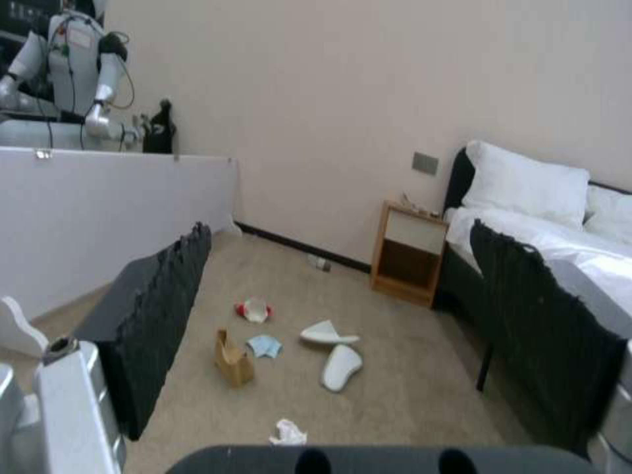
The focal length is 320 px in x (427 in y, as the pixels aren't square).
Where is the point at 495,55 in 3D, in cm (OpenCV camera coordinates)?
(118.1, -91.0, 212.5)

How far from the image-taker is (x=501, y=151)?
2.09m

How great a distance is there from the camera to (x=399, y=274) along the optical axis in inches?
88.63

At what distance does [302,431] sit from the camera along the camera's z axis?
0.93 m

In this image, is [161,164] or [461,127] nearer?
[161,164]

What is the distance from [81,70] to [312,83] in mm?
1364

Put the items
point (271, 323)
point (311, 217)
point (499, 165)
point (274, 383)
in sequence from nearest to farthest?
point (274, 383)
point (271, 323)
point (499, 165)
point (311, 217)

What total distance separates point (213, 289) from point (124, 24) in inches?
75.88

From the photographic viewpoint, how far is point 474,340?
180.6 cm

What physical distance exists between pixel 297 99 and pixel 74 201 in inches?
62.25

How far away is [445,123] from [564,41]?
79.6 cm

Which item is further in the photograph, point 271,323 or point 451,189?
point 451,189

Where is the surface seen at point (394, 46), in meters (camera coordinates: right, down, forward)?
(0.526, -0.987, 2.200)

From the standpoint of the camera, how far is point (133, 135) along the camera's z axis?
1871mm

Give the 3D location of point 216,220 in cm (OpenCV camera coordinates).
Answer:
(-69.0, -9.4, 221.6)

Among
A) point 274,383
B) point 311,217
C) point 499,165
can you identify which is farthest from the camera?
point 311,217

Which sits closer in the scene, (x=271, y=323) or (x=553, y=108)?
(x=271, y=323)

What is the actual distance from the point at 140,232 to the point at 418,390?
1.28m

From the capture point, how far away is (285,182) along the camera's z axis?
2424 mm

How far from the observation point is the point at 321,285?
1975 mm

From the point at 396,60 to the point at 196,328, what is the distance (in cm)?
183.5

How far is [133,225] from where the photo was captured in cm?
137.9

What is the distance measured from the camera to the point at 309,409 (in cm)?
101.0
